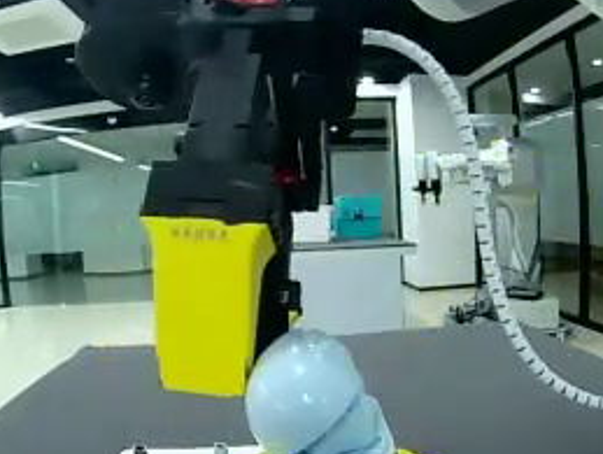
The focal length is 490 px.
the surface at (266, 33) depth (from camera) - 11.7 cm.
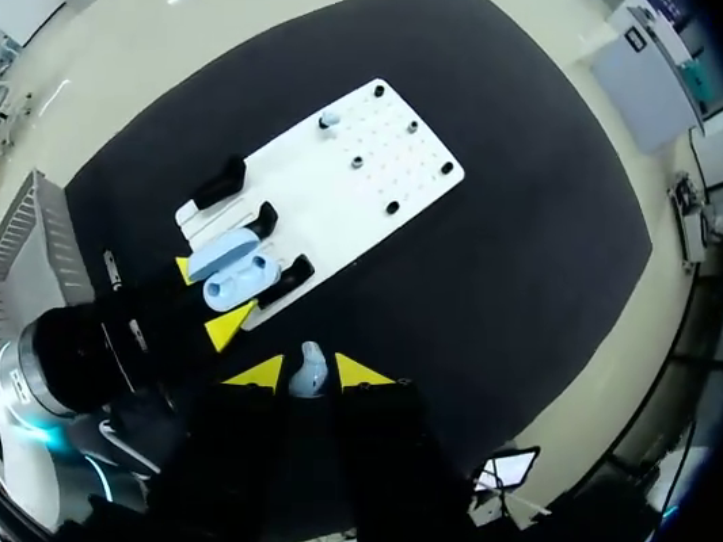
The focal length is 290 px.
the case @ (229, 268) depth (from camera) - 15.7 cm.
